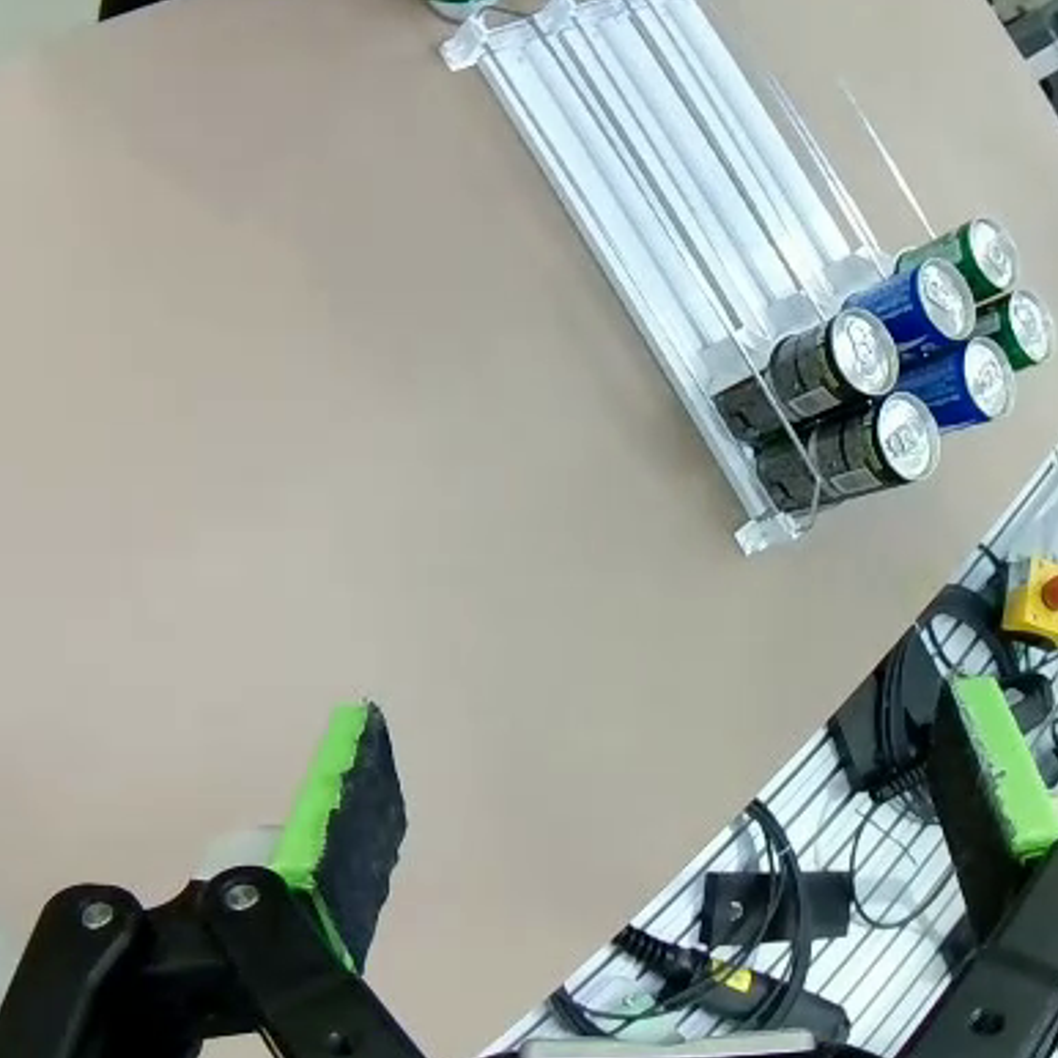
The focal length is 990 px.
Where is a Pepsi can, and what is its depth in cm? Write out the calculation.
Position in the image: (925, 305)
Edge pixels: (896, 273), (935, 351)
Size in pixels = √((935 - 896)² + (351 - 273)²) = 87 px
Actual size ≈ 5.3 cm
Depth = focal length · actual size / size in pixels = 990 · 5.3 / 87 = 60.3 cm
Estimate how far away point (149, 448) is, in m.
0.457
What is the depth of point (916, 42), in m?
0.888
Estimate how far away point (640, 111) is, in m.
0.665
